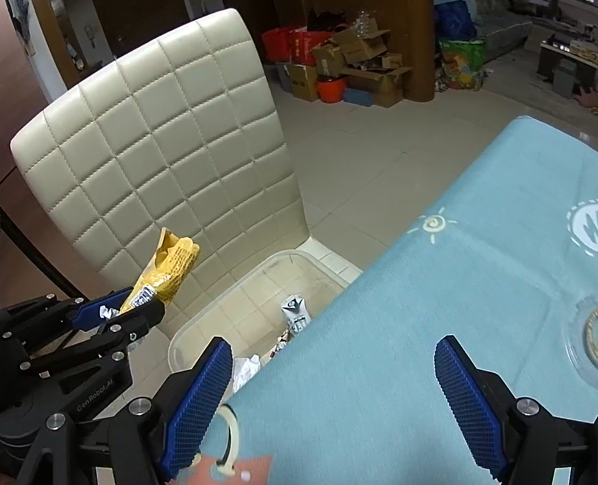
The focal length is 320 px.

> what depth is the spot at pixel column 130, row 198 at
Around 43.1 centimetres.
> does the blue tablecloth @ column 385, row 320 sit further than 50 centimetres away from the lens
No
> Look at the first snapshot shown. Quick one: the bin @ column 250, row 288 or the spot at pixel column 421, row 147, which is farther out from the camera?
The more distant is the spot at pixel column 421, row 147.
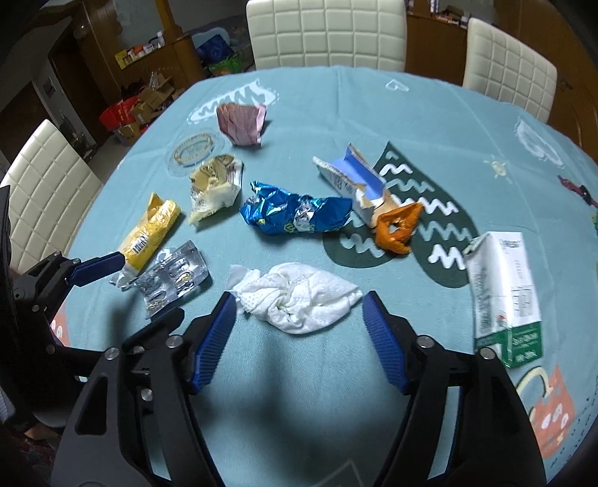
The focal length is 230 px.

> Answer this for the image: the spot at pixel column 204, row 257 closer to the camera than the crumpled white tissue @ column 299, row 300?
No
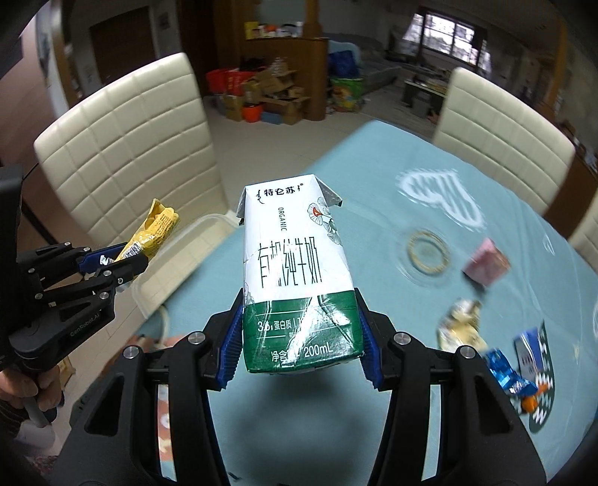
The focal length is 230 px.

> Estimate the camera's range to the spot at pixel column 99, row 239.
Maybe 38.2 centimetres.
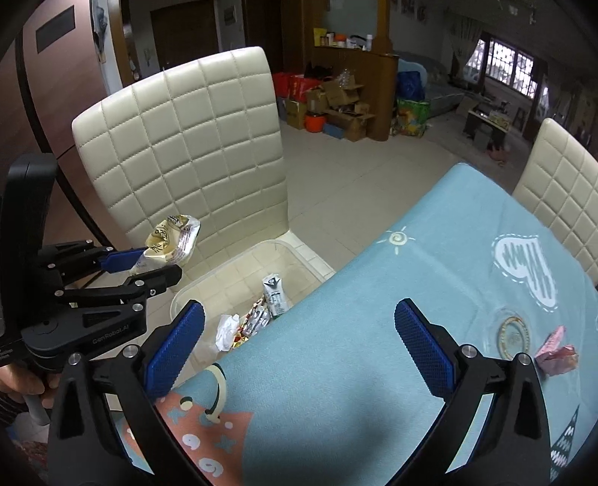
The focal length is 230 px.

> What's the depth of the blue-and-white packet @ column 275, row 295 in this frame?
It's roughly 46.4 centimetres from the lens.
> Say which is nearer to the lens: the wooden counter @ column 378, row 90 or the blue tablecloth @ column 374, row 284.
Pretty sure it's the blue tablecloth.
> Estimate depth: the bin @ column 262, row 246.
Close to 48.5 centimetres.
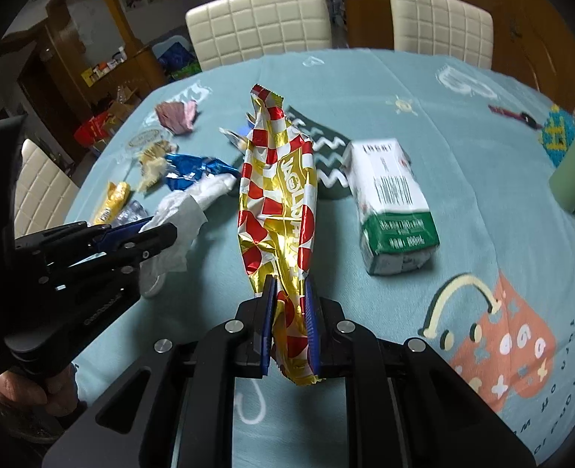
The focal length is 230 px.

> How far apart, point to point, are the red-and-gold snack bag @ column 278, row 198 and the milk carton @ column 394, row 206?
Estimated: 7.6 centimetres.
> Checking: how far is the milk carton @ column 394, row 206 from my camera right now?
Somewhere near 13.9 centimetres.
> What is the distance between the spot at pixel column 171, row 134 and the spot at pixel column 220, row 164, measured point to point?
19.1 centimetres or so.
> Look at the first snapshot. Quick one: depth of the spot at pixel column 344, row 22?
Looks like 185.7 centimetres.
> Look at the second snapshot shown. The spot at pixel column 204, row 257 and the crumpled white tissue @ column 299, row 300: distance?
Estimated: 10.0 centimetres.
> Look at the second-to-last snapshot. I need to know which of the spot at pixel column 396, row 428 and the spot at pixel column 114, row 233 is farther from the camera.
That's the spot at pixel column 114, row 233.
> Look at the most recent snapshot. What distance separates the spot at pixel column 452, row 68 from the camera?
Roughly 31.7 centimetres from the viewpoint.
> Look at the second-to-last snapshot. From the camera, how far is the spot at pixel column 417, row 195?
147.0 centimetres from the camera.
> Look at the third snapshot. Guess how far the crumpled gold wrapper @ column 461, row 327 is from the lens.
It's about 17.5 centimetres away.
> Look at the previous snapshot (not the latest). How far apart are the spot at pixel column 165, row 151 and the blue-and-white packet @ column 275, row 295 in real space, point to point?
35.3 centimetres
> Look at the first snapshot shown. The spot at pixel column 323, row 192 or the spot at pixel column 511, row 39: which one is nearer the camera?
The spot at pixel column 323, row 192.
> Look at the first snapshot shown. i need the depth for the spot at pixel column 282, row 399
I'd say 21.2 centimetres.
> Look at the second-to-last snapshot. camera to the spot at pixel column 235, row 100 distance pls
The depth is 36.0 centimetres.
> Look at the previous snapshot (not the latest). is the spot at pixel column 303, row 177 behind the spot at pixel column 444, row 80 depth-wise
No
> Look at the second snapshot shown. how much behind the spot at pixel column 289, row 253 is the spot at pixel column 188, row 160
The spot at pixel column 188, row 160 is 8.2 centimetres farther back.
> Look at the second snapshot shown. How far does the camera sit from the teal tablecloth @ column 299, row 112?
29.2 centimetres from the camera.
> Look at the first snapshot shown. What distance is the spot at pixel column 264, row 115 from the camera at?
That's 48.8 centimetres.
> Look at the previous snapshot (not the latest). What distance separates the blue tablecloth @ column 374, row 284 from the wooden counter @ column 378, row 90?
They're about 204.5 centimetres apart.
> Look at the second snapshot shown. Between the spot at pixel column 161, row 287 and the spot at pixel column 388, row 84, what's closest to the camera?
Looks like the spot at pixel column 161, row 287.
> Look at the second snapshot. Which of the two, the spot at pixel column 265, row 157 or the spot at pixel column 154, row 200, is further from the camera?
The spot at pixel column 265, row 157 is more distant.
